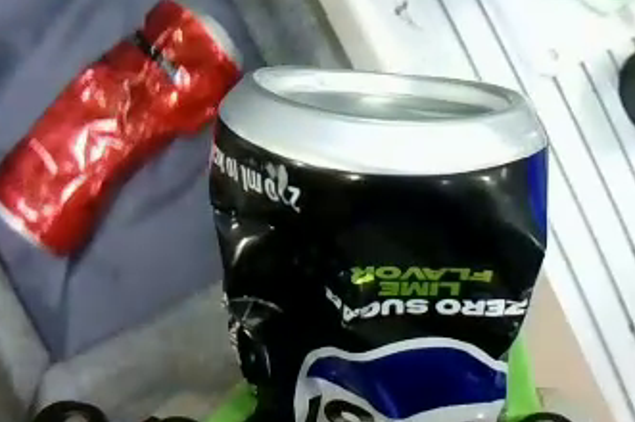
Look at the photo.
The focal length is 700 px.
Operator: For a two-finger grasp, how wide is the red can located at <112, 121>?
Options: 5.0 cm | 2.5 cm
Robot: 5.0 cm
